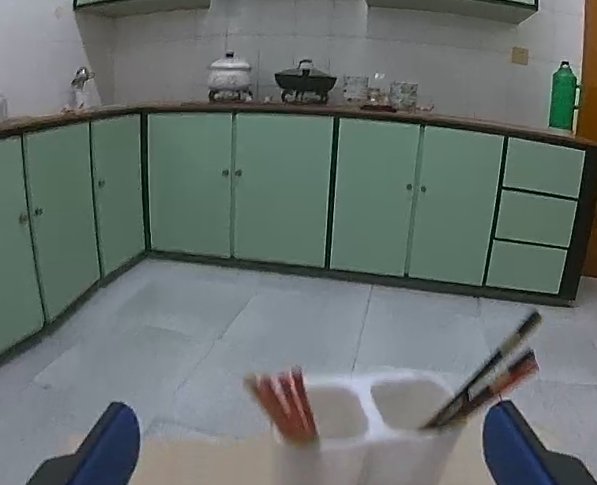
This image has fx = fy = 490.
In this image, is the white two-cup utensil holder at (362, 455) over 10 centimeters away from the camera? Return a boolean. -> True
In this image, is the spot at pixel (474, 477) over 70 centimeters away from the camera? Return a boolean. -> False
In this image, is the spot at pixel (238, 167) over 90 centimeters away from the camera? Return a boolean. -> True
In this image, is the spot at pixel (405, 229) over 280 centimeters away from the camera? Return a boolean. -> False
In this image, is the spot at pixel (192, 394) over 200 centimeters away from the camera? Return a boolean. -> False
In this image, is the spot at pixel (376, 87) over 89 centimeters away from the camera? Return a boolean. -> True
